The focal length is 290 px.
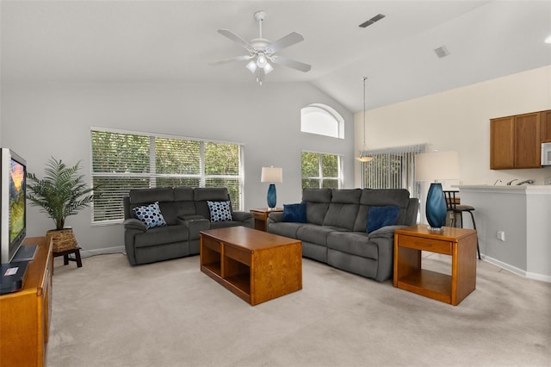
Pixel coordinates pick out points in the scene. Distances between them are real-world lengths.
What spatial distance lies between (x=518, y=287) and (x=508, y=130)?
11.9ft

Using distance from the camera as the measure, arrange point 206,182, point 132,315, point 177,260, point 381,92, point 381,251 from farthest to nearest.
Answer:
point 381,92
point 206,182
point 177,260
point 381,251
point 132,315

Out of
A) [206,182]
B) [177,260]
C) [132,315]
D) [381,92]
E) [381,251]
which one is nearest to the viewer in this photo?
[132,315]

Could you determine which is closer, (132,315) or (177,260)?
(132,315)

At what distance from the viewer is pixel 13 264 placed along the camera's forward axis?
176 centimetres

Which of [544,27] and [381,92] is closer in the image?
[544,27]

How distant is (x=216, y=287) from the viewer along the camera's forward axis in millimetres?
2988

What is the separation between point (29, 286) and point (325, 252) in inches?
115

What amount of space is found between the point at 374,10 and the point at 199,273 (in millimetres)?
3941

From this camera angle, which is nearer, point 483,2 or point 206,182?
point 483,2

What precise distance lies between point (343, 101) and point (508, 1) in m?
4.02

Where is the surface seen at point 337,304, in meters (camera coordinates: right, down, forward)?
(0.54, 1.06, 2.54)

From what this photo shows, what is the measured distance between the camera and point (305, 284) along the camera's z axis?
3029 millimetres

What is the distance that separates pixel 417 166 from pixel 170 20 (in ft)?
9.76

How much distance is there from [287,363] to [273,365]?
3.5 inches

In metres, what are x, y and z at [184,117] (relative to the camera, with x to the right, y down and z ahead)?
(-1.66, -1.20, 5.27)

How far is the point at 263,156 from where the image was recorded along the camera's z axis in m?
6.31

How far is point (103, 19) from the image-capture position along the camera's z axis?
2.79 metres

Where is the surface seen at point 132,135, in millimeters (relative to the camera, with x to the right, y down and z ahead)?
(-2365, -788, 4762)

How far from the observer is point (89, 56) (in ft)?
11.4

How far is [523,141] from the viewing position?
510cm

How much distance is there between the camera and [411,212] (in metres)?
3.47

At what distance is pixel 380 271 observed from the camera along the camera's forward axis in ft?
9.91
